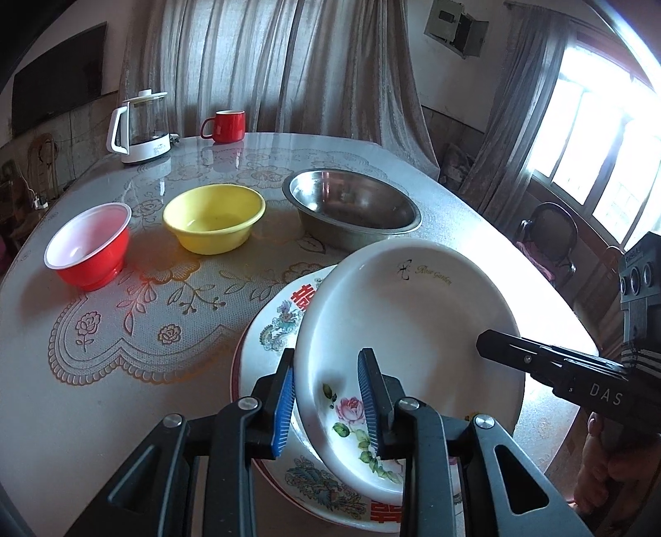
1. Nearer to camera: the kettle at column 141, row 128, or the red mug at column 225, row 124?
Of the red mug at column 225, row 124 and the kettle at column 141, row 128, the one nearer the lens is the red mug.
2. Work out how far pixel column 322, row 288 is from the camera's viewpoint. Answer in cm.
The camera is separated from pixel column 322, row 288 by 12.2 cm.
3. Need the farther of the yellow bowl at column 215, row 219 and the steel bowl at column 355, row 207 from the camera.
Given the yellow bowl at column 215, row 219 and the steel bowl at column 355, row 207, the farther one from the lens is the steel bowl.
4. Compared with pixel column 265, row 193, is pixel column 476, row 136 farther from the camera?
Yes
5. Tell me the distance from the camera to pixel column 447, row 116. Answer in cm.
The scene depth at pixel column 447, row 116 is 202.5 cm.
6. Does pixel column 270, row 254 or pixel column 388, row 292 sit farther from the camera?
From the camera's viewpoint, the farther of pixel column 270, row 254 and pixel column 388, row 292 is pixel column 270, row 254.
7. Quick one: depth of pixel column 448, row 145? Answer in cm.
From the lens, pixel column 448, row 145 is about 228.1 cm away.
